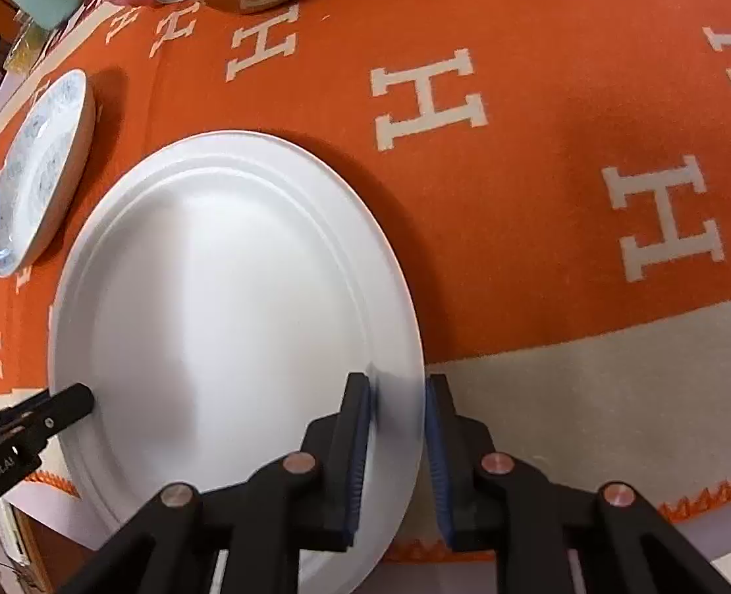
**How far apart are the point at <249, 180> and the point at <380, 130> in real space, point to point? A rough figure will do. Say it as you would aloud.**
six centimetres

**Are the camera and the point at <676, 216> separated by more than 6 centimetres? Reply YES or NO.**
YES

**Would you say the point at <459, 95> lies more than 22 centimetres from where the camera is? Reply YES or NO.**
NO

